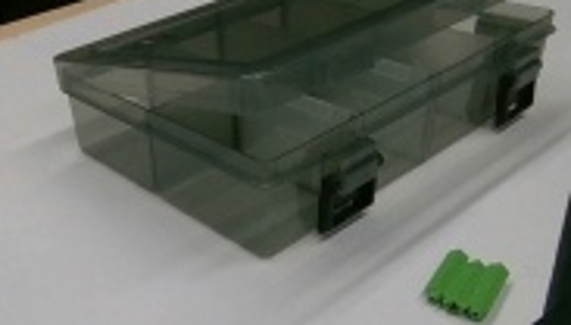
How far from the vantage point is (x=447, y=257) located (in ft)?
0.795

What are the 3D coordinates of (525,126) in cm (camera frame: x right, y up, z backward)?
(10.9, 1.6, -33.9)

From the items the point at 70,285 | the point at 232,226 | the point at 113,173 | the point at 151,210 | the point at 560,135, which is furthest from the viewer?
the point at 560,135

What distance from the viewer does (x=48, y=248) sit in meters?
0.252

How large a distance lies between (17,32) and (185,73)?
0.364 meters

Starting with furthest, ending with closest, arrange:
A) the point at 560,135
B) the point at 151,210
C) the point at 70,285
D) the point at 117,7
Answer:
the point at 117,7 > the point at 560,135 > the point at 151,210 > the point at 70,285

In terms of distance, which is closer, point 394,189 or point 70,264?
point 70,264

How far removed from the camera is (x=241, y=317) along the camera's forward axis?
0.725 ft

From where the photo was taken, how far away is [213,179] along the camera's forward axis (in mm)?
249

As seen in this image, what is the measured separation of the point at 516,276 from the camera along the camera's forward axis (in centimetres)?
24.2

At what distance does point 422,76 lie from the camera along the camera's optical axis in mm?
287

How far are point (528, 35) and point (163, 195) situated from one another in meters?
0.180

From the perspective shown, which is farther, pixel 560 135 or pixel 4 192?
pixel 560 135

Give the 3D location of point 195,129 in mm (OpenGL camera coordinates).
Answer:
(-35, 12, -255)

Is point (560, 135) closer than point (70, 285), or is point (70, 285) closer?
point (70, 285)

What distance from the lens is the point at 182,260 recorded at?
247 millimetres

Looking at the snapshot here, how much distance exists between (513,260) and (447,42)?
0.116 metres

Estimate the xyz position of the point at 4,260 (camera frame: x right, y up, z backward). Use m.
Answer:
(-0.108, -0.038, -0.245)

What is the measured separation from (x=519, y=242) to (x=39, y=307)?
0.173 meters

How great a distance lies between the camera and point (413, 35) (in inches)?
10.48

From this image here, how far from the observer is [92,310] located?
22.2cm

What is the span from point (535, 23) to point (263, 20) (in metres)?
0.135

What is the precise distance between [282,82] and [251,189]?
0.039m
